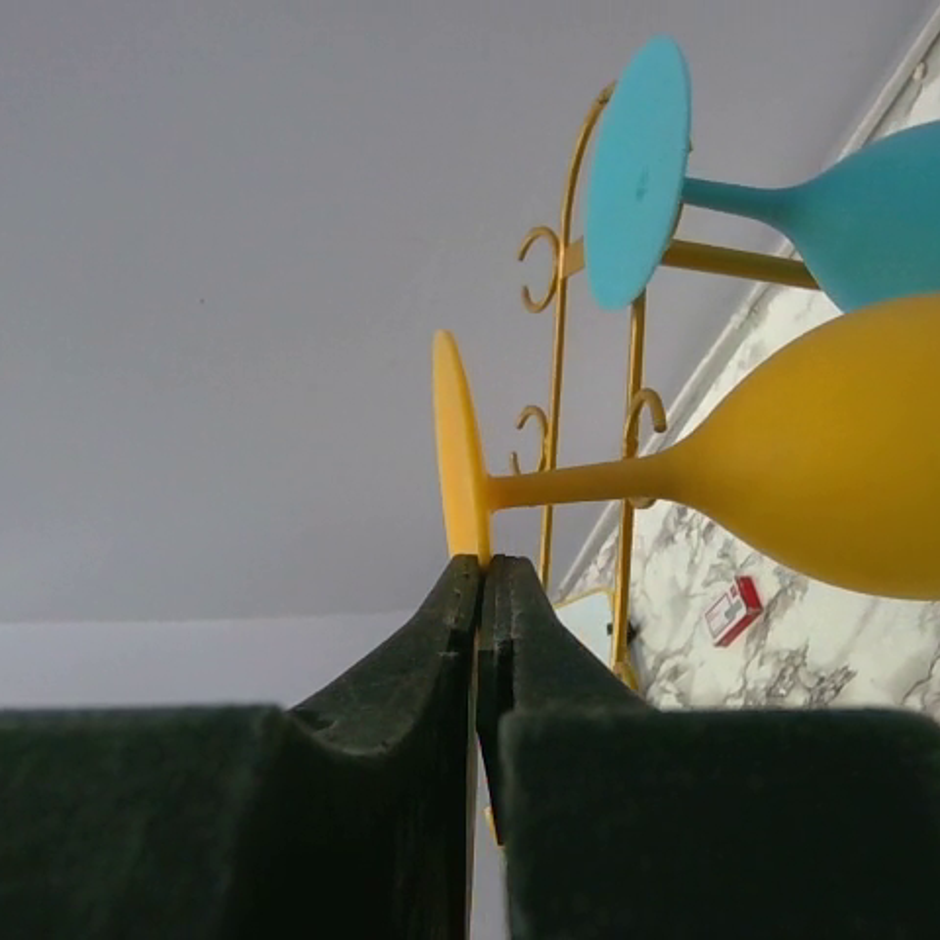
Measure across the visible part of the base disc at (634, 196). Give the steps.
Real size ~ 7.2 cm
Opposite edges: (618, 308), (657, 38)
Size in the image = sqrt((657 - 618)**2 + (308 - 38)**2) = 273 px
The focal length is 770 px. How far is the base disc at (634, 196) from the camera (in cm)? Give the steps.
Depth = focal length * real size / size in the image = 770 * 7.2 / 273 = 20.3 cm
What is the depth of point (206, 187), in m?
0.579
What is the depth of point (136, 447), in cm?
78.5
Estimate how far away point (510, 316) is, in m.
0.735
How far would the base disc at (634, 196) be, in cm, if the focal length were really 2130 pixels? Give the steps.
Depth = focal length * real size / size in the image = 2130 * 7.2 / 273 = 56.2 cm
